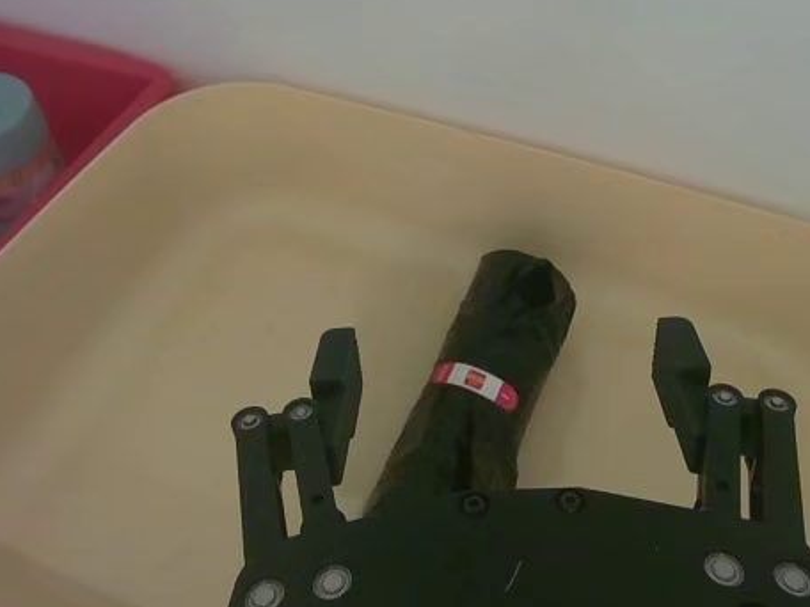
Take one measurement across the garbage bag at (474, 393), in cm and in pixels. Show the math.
Real size: about 4.3 cm
Edge pixels: (431, 374), (528, 419)
Size in the image = sqrt((528 - 431)^2 + (419 - 374)^2) = 107 px
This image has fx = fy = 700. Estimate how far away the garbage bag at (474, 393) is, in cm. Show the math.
Depth = focal length * real size / size in the image = 700 * 4.3 / 107 = 28.1 cm
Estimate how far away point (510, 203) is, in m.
0.338
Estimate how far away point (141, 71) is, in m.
0.340
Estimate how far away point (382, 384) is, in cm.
32.2
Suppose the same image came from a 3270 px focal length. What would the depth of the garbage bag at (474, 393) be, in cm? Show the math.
Depth = focal length * real size / size in the image = 3270 * 4.3 / 107 = 131.4 cm
